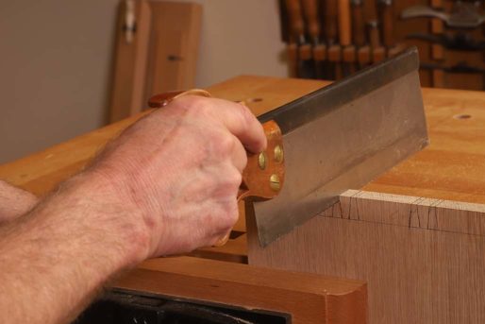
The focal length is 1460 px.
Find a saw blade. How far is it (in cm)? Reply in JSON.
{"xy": [342, 140], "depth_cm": 121.9}
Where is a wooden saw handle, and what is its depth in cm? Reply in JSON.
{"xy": [257, 164], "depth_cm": 111.3}
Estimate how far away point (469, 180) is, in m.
1.285
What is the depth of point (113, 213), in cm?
102.1
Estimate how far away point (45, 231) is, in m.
1.002
